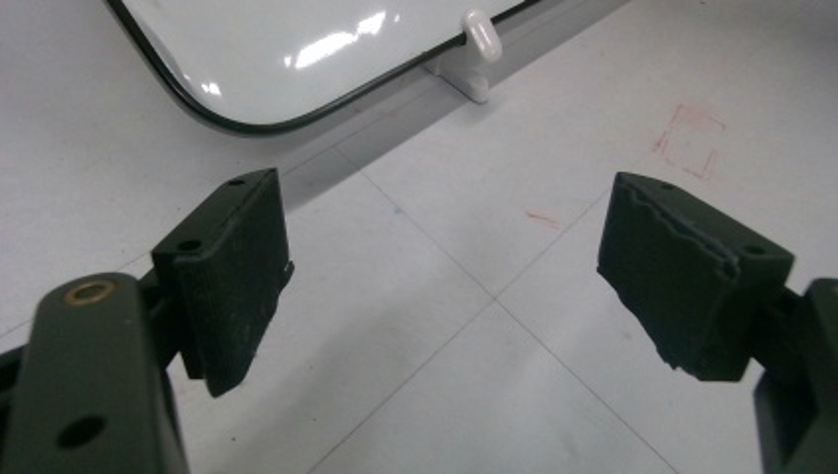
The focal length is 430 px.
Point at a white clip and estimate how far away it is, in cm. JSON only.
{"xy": [455, 64], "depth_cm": 19.6}
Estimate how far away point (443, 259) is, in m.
0.159
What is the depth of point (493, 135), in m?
0.195
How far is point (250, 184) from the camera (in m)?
0.092
